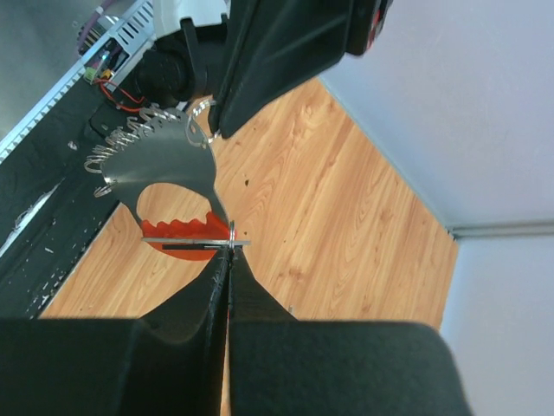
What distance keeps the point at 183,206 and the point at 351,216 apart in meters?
0.333

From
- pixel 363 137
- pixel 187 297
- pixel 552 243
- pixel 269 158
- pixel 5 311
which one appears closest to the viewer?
pixel 187 297

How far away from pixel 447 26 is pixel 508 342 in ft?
1.961

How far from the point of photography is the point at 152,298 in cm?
44.0

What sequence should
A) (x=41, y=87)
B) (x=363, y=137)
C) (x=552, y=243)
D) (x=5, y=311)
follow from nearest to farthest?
(x=5, y=311) < (x=41, y=87) < (x=363, y=137) < (x=552, y=243)

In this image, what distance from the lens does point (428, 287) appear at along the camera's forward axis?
0.830 metres

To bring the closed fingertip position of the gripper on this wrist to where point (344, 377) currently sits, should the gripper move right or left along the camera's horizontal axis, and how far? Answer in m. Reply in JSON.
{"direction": "right", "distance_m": 0.024}

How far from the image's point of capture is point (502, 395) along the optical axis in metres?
0.715

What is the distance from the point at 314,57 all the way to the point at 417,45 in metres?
0.518

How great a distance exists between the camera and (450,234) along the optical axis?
0.954 m

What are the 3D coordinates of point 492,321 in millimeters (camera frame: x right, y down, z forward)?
(442, 234, 802)

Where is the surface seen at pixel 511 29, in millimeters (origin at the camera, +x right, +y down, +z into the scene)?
(331, -253, 553)

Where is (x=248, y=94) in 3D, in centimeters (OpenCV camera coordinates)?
(-1.3, -5.1, 16.4)

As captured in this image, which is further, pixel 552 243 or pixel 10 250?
pixel 552 243

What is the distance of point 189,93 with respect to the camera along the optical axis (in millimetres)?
365

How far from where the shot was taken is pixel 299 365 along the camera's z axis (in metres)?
0.031

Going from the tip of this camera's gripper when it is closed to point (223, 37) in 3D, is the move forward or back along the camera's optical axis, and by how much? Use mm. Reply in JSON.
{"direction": "forward", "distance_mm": 221}

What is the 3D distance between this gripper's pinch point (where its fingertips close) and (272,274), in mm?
421

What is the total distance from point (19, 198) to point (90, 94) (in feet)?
0.468

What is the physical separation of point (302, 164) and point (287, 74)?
17.65 inches

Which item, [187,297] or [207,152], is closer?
[187,297]

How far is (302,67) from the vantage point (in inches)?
7.22

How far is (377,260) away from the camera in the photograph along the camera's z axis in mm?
726

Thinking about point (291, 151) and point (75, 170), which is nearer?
point (75, 170)

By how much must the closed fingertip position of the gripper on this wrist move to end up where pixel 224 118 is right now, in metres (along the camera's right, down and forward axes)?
(-0.004, -0.058, 0.016)

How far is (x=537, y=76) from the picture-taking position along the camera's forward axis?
594 mm

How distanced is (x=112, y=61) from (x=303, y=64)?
34.9 cm
